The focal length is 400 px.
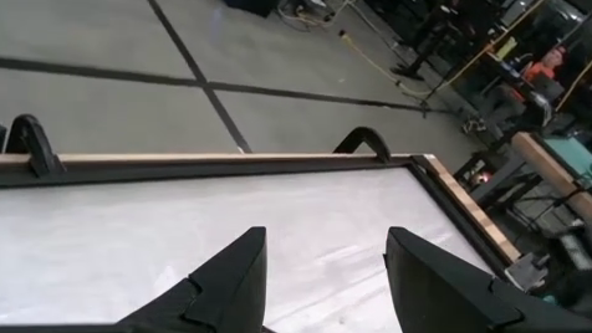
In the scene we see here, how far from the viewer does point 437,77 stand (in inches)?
198.37

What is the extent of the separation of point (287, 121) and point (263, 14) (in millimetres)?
1555

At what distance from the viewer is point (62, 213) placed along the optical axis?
0.369 m

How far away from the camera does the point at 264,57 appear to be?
307.8 cm

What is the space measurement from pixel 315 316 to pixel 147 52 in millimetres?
2151

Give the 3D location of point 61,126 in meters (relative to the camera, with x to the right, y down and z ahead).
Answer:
(-0.915, -0.158, 1.552)

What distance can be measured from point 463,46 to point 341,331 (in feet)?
14.375

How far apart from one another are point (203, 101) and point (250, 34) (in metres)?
1.252

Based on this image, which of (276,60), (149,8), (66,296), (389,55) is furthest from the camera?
(389,55)

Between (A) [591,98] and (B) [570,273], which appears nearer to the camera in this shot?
(B) [570,273]

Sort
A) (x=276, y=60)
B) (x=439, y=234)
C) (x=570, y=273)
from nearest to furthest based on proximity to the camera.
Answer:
(x=570, y=273) → (x=439, y=234) → (x=276, y=60)

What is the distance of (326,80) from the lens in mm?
3428

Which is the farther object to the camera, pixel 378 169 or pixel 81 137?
pixel 81 137

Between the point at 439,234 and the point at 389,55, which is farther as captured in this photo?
the point at 389,55

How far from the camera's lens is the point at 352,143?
0.839 meters

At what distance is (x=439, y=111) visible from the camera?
15.288 ft

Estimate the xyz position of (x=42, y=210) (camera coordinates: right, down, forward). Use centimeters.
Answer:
(-23.1, 4.0, 36.0)

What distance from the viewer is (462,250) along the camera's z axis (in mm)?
759

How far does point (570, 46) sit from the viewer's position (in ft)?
12.858

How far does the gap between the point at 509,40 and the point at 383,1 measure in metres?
2.016

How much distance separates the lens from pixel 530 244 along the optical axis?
269.3 cm

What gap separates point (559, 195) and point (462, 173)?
89.3 centimetres

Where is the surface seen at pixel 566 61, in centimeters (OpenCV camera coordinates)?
(262.4, -102.0, 394.0)
